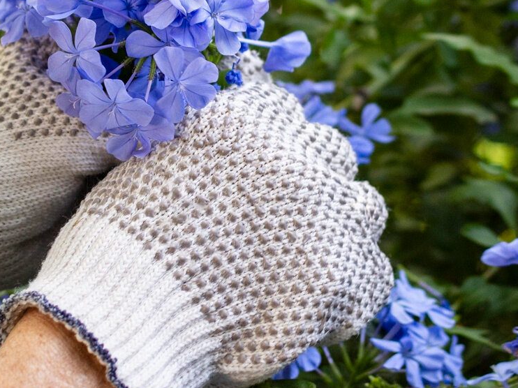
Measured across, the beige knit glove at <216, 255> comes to 10.3 centimetres.
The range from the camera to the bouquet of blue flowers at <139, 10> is 52.9 centimetres.
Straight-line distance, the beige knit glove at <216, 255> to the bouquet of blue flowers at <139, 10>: 10.6 centimetres.
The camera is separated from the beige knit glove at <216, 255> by 52.0 centimetres.
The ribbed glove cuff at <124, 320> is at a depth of 49.4 centimetres.
